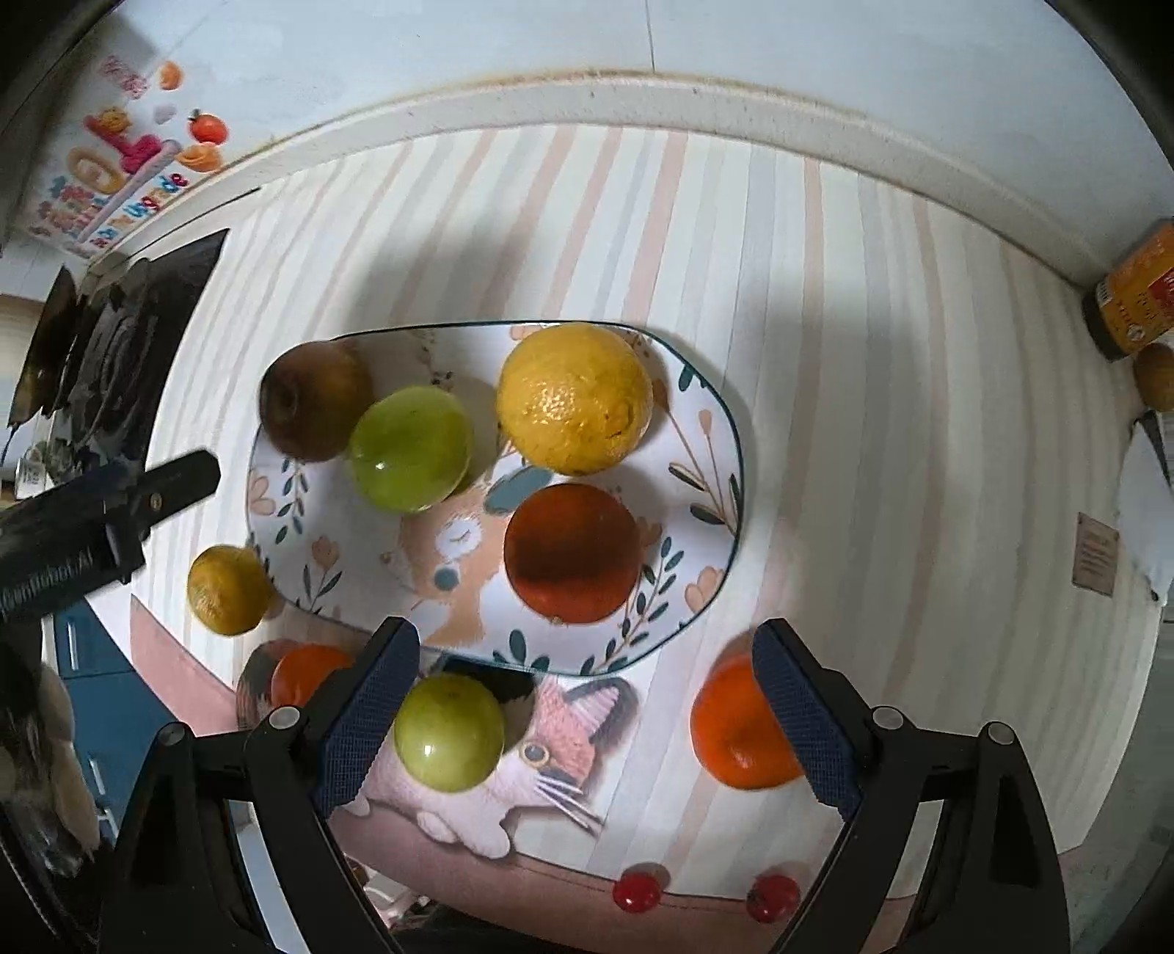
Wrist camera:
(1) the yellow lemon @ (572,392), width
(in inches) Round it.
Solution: 2 inches
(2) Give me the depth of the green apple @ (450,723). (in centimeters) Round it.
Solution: 17 centimeters
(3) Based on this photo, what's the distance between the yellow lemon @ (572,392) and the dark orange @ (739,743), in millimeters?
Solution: 149 millimeters
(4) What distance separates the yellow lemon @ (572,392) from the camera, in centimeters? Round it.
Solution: 16 centimeters
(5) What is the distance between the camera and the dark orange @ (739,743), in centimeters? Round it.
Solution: 15 centimeters
